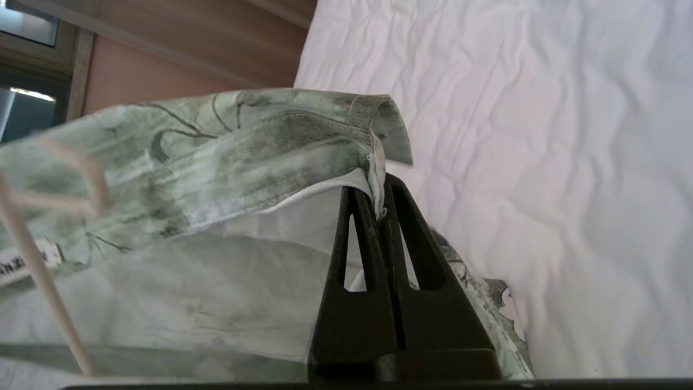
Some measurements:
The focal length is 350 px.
With pixel column 672, row 70 as zero, what's the depth of pixel column 579, row 66?
[1] 0.058 metres
[2] 0.039 metres
[3] 0.027 metres
1

What distance separates pixel column 511, row 16 from the camera?
[1] 0.812 metres
[2] 0.371 metres
2

What is the Euclidean distance between pixel column 546, row 177 and pixel column 672, row 70?
[1] 0.068 metres
[2] 0.113 metres
2

Is the distance from the camera to pixel column 546, row 177 smaller than the distance from the camera to pixel column 600, row 340?
[1] Yes
[2] No
2

Pixel column 535, row 350 is how far from the camera?
[1] 0.298 metres
[2] 0.177 metres
1

